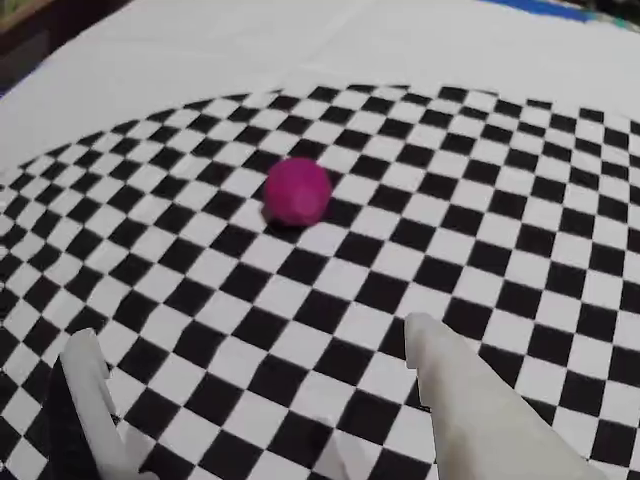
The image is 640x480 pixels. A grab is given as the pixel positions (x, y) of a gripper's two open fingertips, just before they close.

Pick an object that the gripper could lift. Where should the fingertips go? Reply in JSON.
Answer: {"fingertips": [[247, 214], [352, 200]]}

